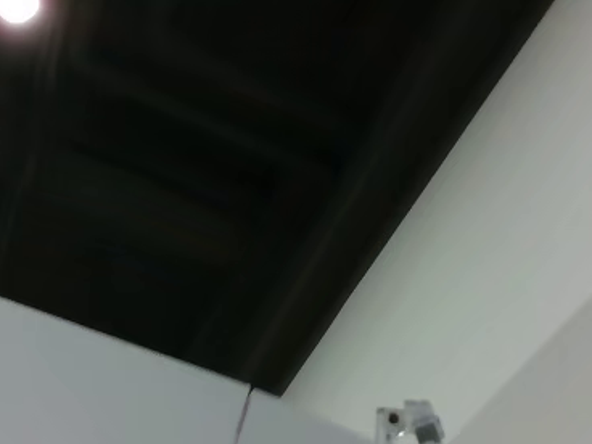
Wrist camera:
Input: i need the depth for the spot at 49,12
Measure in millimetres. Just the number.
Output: 2941
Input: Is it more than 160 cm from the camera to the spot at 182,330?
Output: yes
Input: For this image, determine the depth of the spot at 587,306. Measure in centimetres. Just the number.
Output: 153.8
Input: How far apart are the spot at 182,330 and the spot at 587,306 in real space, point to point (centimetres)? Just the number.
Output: 237.0
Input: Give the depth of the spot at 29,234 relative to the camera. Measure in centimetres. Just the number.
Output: 353.3
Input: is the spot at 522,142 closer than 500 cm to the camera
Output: yes
